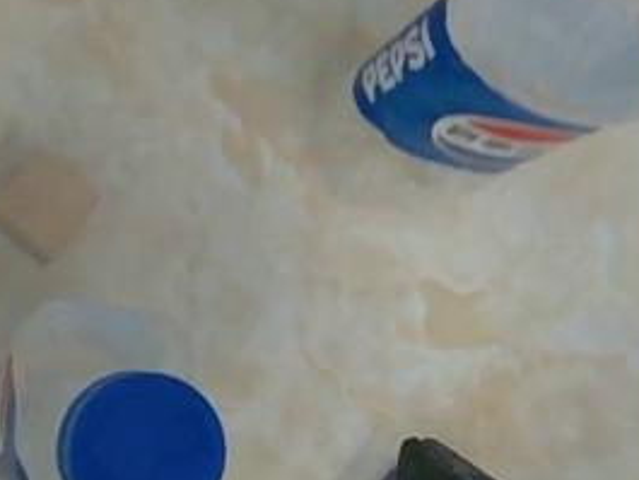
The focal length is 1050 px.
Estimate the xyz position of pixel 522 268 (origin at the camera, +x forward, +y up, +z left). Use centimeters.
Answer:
(47.0, -1.3, -8.5)

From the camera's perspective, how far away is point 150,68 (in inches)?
17.00

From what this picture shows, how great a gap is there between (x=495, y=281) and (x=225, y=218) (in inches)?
4.78

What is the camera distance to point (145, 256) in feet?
1.38

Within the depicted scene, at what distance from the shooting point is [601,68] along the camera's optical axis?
293 millimetres

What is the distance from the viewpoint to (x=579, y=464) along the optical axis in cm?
46.4

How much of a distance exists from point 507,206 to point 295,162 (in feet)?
0.32

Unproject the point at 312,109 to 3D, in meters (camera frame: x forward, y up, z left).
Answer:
(0.451, 0.054, 0.005)

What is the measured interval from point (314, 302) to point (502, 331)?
0.09m

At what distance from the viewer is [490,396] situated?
456 mm

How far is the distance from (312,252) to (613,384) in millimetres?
147

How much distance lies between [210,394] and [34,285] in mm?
83

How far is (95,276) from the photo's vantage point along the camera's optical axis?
411mm

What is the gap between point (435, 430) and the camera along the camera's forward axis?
17.55 inches

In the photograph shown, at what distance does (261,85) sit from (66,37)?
8.3cm

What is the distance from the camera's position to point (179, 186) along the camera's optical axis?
1.404 feet

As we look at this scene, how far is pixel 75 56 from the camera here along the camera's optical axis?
0.42 m

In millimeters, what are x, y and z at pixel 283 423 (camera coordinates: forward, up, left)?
(426, -75, 16)
